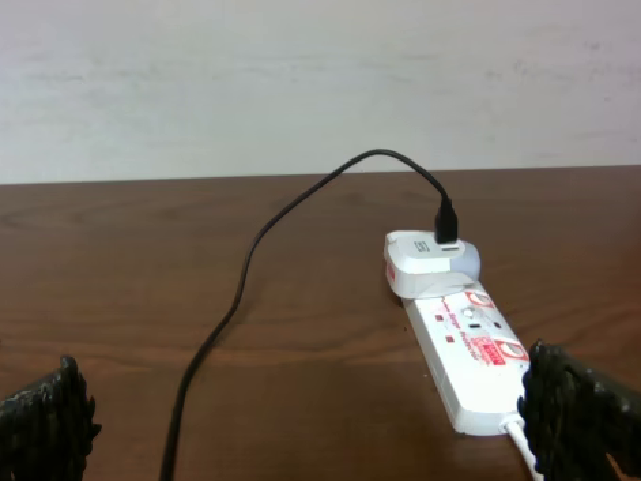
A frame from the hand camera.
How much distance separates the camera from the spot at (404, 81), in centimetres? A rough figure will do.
57 cm
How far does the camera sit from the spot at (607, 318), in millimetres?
374 mm
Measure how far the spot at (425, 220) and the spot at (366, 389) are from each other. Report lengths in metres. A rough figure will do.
0.25 m
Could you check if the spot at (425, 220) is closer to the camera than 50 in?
yes
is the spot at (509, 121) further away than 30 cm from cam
yes
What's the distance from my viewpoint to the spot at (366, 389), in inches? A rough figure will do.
12 in
